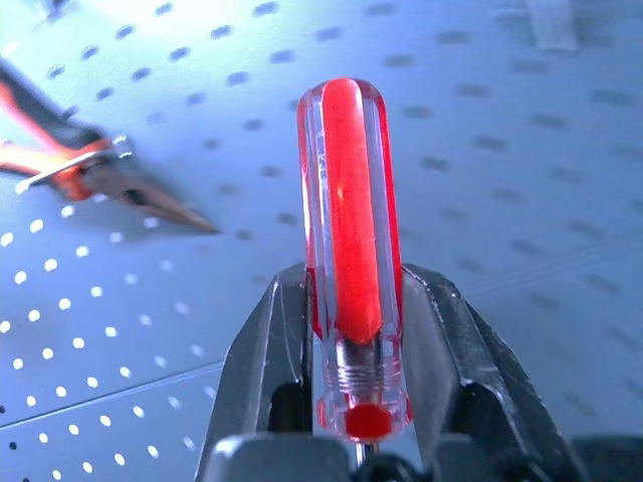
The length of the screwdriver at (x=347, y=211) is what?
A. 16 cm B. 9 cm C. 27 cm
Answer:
B
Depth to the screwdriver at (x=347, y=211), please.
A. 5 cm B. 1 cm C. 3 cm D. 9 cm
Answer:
D
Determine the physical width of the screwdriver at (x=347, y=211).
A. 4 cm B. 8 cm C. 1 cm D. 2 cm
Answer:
D
